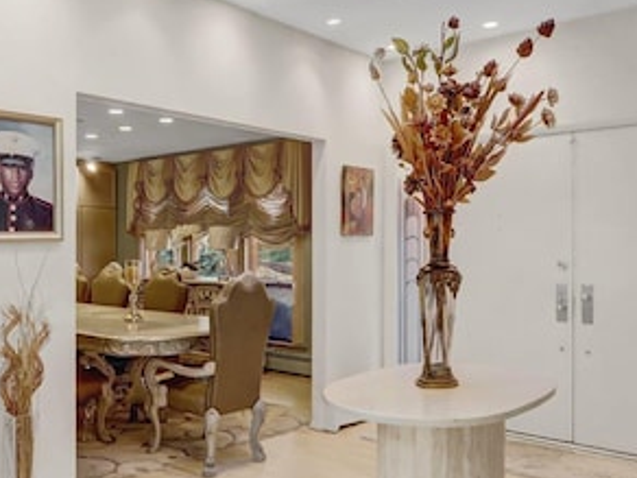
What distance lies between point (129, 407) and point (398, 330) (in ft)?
7.30

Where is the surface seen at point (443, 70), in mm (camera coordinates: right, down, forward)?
(459, -646, 2754)

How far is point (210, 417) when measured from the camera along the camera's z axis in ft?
13.1

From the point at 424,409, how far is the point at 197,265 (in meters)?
6.09

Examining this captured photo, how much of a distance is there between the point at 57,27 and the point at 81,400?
2.46 m

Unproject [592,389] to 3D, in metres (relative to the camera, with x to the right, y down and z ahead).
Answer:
(1.72, 0.97, 4.89)

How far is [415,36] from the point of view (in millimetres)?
5163

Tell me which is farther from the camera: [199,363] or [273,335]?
[273,335]

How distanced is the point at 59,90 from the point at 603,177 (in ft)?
11.5

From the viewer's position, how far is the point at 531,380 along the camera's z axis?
3168mm

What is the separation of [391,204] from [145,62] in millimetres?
2725

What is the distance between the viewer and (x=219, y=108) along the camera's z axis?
13.5 feet

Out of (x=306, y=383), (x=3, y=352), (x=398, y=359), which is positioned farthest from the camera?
(x=306, y=383)

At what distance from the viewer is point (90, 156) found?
8543mm

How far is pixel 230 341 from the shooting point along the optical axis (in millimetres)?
4078

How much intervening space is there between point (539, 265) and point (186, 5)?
2965 mm

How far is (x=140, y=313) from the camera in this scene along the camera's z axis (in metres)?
4.93

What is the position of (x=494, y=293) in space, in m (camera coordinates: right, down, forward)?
(1.21, 0.39, 5.23)

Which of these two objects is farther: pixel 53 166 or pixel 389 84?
pixel 389 84

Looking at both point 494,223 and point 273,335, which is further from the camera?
point 273,335

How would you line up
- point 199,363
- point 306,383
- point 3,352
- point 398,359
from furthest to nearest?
point 306,383 > point 398,359 > point 199,363 > point 3,352

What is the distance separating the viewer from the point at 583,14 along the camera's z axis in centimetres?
485

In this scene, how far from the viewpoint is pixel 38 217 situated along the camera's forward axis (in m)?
3.02
